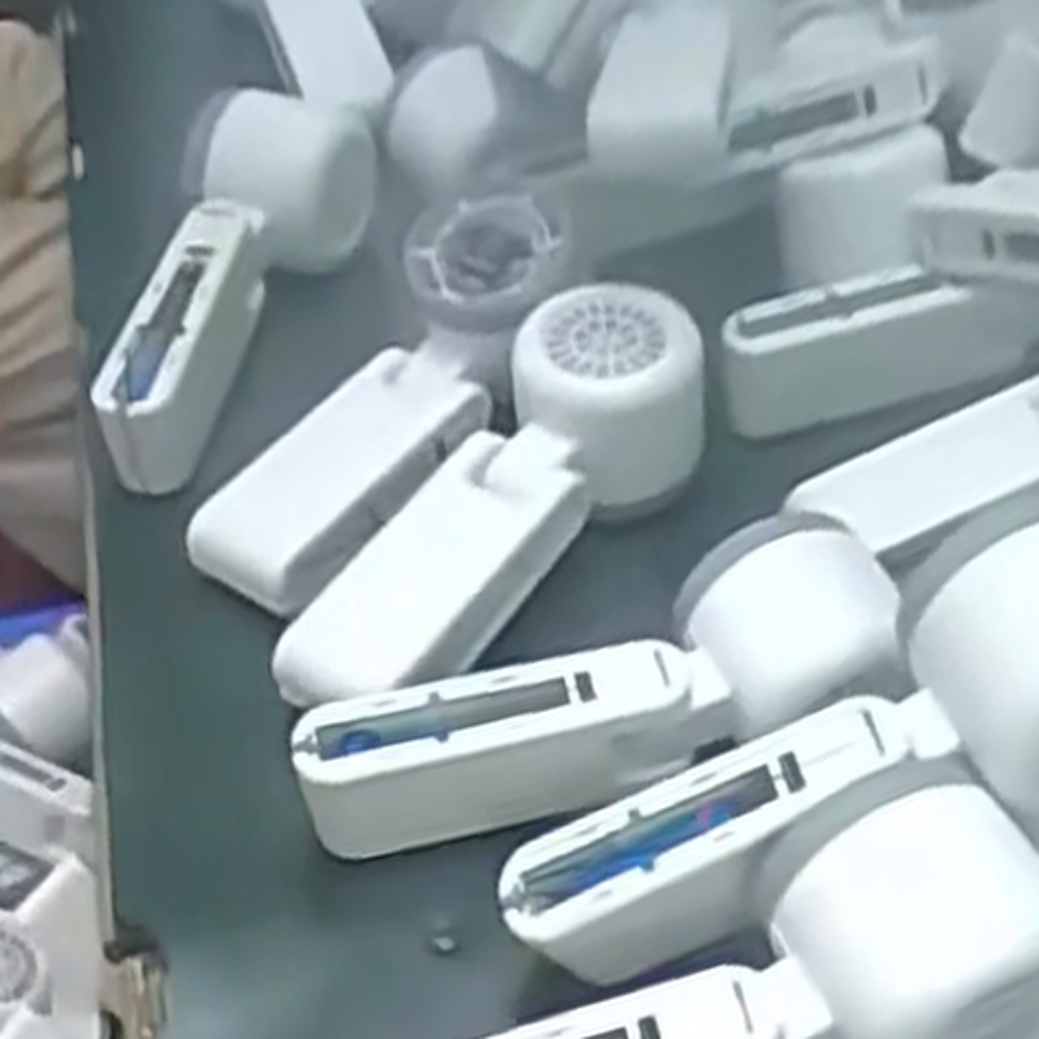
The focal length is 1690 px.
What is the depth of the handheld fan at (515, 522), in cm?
48.2
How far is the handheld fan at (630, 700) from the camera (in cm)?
44.6
